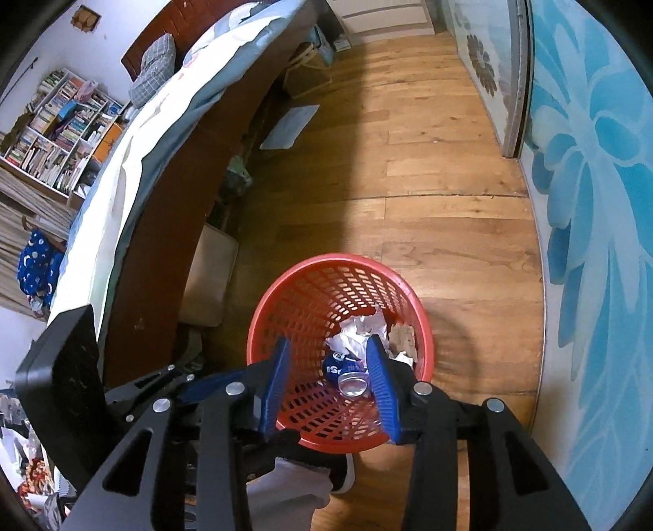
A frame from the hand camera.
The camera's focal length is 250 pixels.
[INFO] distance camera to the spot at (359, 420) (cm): 36
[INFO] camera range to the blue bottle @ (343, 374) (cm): 46
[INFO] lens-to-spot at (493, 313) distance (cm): 45
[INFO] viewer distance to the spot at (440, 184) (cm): 58
